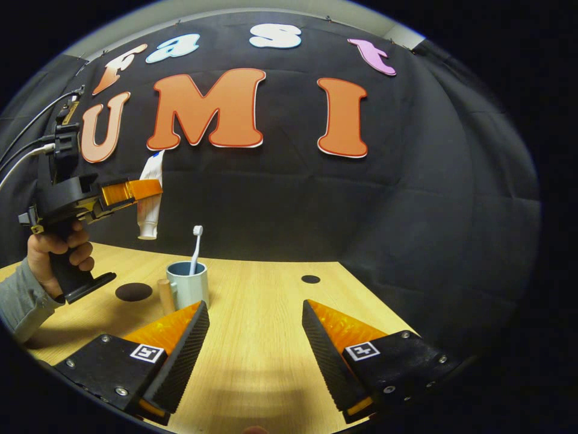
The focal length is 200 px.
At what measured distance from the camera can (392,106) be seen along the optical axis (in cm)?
46.6

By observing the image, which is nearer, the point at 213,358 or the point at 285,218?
the point at 213,358

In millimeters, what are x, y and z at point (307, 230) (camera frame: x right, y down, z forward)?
(59, 48, 608)

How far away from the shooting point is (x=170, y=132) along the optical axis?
0.44 meters

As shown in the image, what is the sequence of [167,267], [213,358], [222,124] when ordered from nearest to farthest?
[213,358] < [167,267] < [222,124]

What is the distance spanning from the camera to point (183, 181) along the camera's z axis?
508mm

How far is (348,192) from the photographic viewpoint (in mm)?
568

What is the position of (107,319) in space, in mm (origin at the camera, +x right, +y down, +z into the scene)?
(-326, 223, 186)

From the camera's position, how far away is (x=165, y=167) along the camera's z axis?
48.3 cm

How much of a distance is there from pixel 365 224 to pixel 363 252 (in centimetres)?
10.9

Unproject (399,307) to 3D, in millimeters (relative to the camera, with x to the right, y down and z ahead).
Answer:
(392, 331, 506)

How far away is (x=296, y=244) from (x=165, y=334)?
0.56m

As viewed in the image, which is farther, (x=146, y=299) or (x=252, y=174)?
(x=252, y=174)

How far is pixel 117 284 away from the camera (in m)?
0.32

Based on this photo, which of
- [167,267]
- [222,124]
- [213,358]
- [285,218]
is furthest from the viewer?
[285,218]

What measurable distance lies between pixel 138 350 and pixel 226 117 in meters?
0.57

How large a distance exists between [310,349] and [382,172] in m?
0.56

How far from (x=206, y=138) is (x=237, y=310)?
1.667 ft

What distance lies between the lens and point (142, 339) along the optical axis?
6.2 cm

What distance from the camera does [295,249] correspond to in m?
0.63

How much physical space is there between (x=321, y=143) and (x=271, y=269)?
17.56 inches

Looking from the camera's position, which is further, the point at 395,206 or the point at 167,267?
the point at 395,206

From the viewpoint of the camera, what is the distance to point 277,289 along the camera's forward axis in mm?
449
